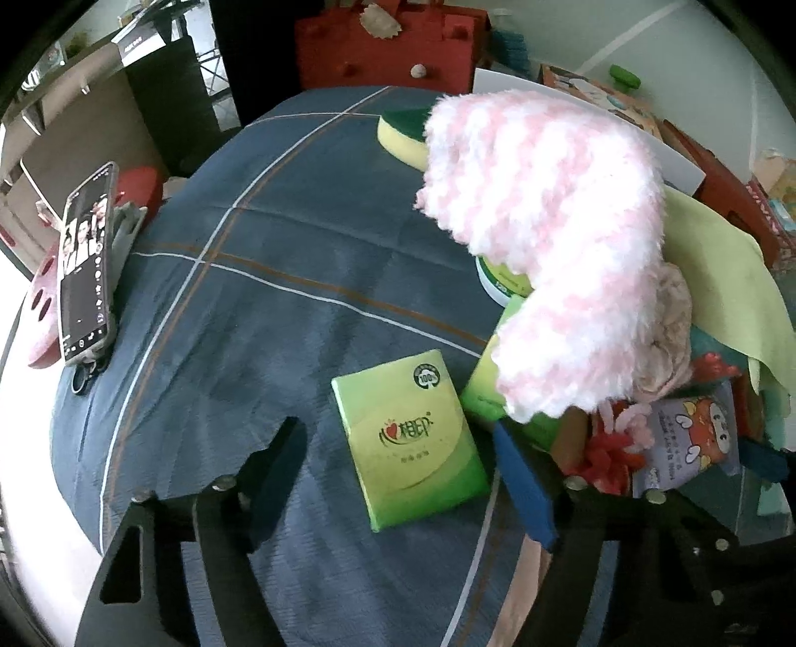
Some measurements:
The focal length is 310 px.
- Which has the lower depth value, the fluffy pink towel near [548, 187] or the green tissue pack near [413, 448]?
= fluffy pink towel
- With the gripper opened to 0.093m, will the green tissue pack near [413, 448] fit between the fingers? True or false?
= True.
